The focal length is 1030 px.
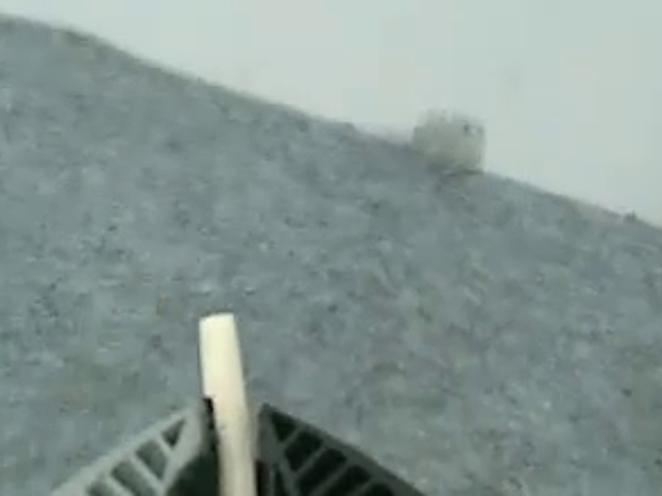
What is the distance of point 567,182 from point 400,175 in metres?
0.092

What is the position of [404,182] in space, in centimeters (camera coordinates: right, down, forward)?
(2.9, -2.6, 40.0)

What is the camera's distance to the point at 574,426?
1.121 feet

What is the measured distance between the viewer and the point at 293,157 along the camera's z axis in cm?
38.6

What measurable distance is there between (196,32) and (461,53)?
0.346 feet

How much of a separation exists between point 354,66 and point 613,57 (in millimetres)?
102

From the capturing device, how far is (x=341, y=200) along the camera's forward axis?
14.93 inches

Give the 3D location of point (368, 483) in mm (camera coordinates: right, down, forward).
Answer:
(4, 25, 109)

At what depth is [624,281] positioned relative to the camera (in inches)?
15.99

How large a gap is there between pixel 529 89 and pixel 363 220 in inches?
3.82

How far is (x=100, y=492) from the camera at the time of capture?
10.5 centimetres

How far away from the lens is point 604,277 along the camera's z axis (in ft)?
1.324

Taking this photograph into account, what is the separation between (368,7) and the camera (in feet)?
1.304

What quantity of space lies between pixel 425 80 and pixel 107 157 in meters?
0.138

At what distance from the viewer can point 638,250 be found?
0.424 meters

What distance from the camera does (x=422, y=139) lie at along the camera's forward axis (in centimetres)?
43.6

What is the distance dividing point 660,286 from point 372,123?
0.134 meters

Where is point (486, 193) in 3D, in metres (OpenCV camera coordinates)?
(0.062, -0.022, 0.414)
